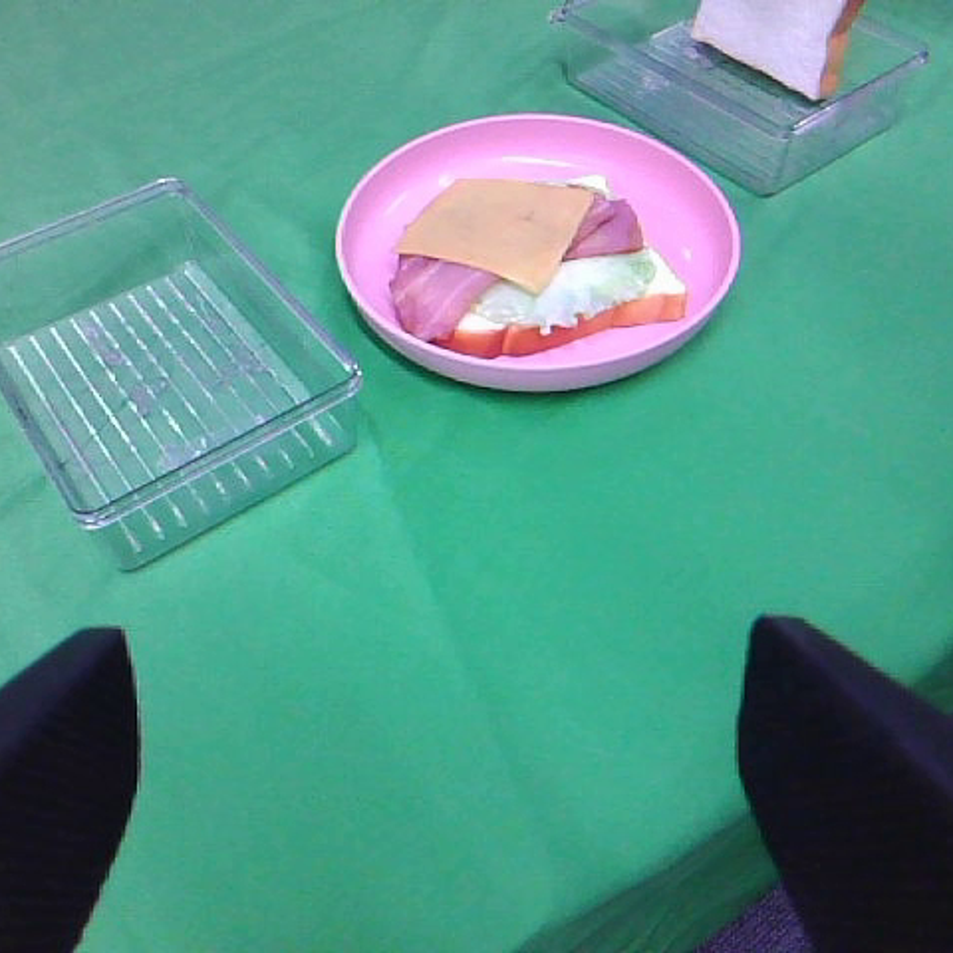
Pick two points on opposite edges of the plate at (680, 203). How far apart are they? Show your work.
True span ≈ 20.5 cm
Edge pixels: (336, 252), (739, 252)
Span in the image = 739 - 336 = 403 px
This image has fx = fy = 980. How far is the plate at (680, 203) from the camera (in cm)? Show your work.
Depth = focal length * true span / span in the image = 980 * 20.5 / 403 = 49.9 cm
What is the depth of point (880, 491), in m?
0.436
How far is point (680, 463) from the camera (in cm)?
44.9
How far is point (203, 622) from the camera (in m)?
0.405
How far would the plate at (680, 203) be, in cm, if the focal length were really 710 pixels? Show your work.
Depth = focal length * true span / span in the image = 710 * 20.5 / 403 = 36.1 cm
